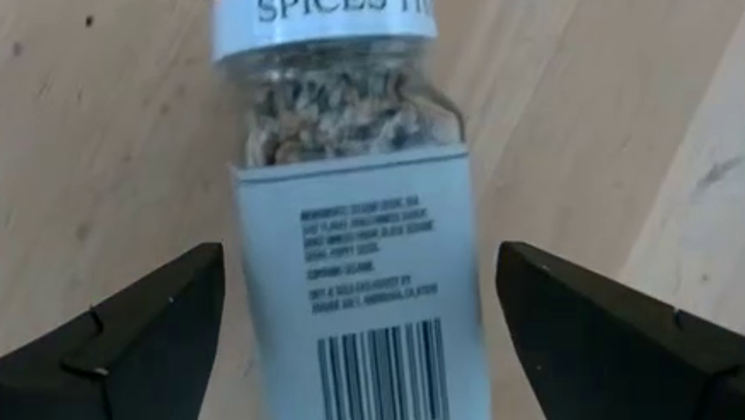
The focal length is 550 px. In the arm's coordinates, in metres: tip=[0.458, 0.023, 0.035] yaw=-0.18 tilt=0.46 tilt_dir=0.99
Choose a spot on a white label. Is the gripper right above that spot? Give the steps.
White label: at (358, 224)
Going straight down, the gripper lands at: (359, 261)
Gap right in the image ≈ -0.006 m
Gap up in the image ≈ 0.008 m
Image right, in the arm's axes = (cos(yaw), sin(yaw)) = (cos(-0.18), sin(-0.18)) = (0.984, -0.179)
Image up, in the arm's axes = (-sin(yaw), cos(yaw)) = (0.179, 0.984)
Move = gap right · image right + gap up · image up = -0.006 · (0.984, -0.179) + 0.008 · (0.179, 0.984) = (-0.004, 0.009) m
Target = tip + move = (0.458, 0.023) + (-0.004, 0.009) = (0.454, 0.032) m
Length of the move = √((-0.004)² + 0.009²) = 0.010 m
Lined up (within 0.02 m)? 0.010 < 0.02, so yes
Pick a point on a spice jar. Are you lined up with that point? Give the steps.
Spice jar: at (324, 31)
Going straight down, the gripper lands at: (359, 261)
Gap right in the image ≈ -0.011 m
Gap up in the image ≈ 0.040 m
Image right, in the arm's axes = (cos(yaw), sin(yaw)) = (cos(-0.18), sin(-0.18)) = (0.984, -0.179)
Image up, in the arm's axes = (-sin(yaw), cos(yaw)) = (0.179, 0.984)
Move = gap right · image right + gap up · image up = -0.011 · (0.984, -0.179) + 0.040 · (0.179, 0.984) = (-0.004, 0.041) m
Target = tip + move = (0.458, 0.023) + (-0.004, 0.041) = (0.454, 0.064) m
Length of the move = √((-0.004)² + 0.041²) = 0.041 m
Lined up (within 0.02 m)? 0.041 ≥ 0.02, so no
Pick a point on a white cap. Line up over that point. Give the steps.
White cap: at (343, 0)
Going straight down, the gripper lands at: (359, 261)
Gap right in the image ≈ -0.008 m
Gap up in the image ≈ 0.045 m
Image right, in the arm's axes = (cos(yaw), sin(yaw)) = (cos(-0.18), sin(-0.18)) = (0.984, -0.179)
Image up, in the arm's axes = (-sin(yaw), cos(yaw)) = (0.179, 0.984)
Move = gap right · image right + gap up · image up = -0.008 · (0.984, -0.179) + 0.045 · (0.179, 0.984) = (0.000, 0.046) m
Target = tip + move = (0.458, 0.023) + (0.000, 0.046) = (0.458, 0.069) m
Length of the move = √(0.000² + 0.046²) = 0.046 m
Lined up before moving (within 0.02 m)? 0.046 ≥ 0.02, so no
